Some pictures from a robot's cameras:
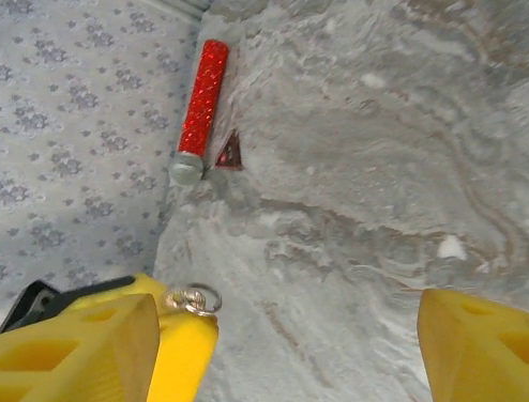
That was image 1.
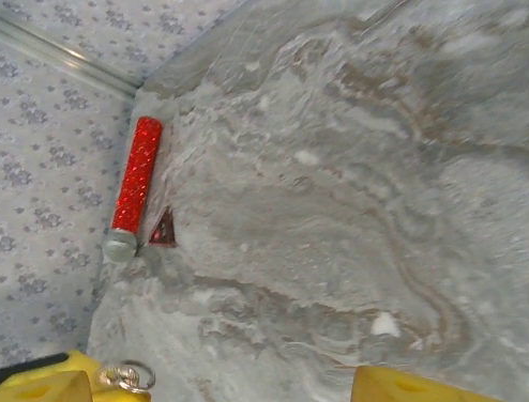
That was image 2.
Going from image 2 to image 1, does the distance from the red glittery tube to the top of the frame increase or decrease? decrease
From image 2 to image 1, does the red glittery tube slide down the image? no
